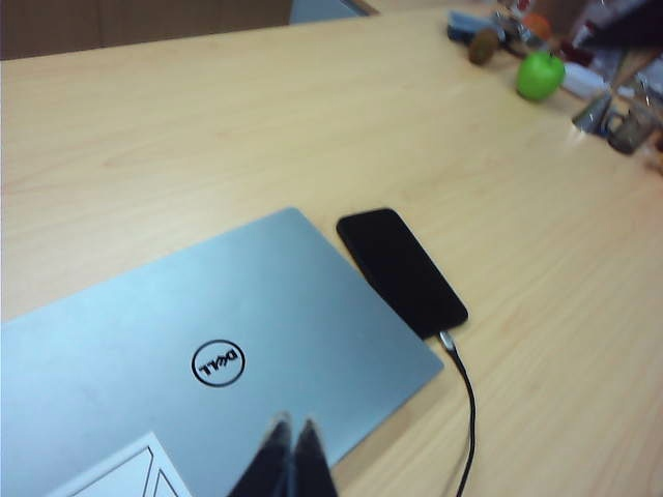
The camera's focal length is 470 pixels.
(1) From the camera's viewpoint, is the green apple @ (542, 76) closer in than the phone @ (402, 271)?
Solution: No
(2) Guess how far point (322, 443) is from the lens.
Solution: 35.0 cm
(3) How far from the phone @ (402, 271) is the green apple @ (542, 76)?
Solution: 54.1 cm
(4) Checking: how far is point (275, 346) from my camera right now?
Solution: 39.0 cm
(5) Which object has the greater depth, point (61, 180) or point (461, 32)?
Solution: Point (461, 32)
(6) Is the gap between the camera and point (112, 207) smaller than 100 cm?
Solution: Yes
